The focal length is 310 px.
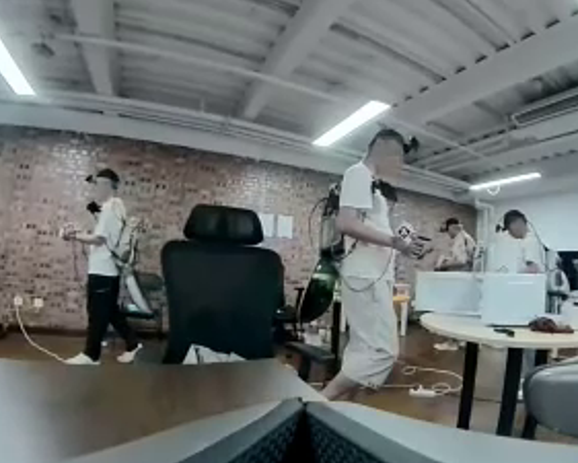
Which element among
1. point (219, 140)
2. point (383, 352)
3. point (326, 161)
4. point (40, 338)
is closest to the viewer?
point (383, 352)

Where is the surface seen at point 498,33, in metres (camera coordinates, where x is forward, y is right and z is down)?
(2.053, 1.760, -1.691)

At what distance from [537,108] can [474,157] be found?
1926 millimetres

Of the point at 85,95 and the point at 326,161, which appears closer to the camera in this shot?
the point at 85,95

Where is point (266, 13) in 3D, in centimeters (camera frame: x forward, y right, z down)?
(222.9, -19.5, -177.7)

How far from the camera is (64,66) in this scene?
109.51 inches

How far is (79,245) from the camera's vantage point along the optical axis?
312.7 cm

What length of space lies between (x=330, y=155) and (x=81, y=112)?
3.330 meters

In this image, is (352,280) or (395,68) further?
(395,68)

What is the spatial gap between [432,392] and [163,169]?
3.624 metres

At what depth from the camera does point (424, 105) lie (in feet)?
10.321

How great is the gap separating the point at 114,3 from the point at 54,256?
2.623 m

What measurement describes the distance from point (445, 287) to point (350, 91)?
8.567 ft

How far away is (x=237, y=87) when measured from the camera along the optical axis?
3398mm

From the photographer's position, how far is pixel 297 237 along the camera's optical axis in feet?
13.947

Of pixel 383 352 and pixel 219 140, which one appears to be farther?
pixel 219 140

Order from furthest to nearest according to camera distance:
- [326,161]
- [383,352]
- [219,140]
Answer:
[326,161], [219,140], [383,352]

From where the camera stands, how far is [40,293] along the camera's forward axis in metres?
2.899

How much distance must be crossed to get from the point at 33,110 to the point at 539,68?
5113 mm

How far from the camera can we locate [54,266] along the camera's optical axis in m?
2.996

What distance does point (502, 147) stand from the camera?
390.0cm

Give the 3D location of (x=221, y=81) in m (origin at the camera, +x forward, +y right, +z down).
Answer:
(3.284, -0.773, -1.698)

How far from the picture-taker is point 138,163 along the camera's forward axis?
11.375ft
